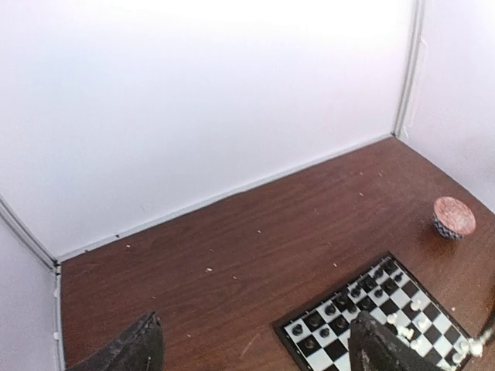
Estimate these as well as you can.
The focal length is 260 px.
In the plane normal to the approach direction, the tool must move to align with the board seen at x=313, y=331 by 95 millimeters to the right and 281 millimeters down.
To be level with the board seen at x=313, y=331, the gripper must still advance 193 millimeters.
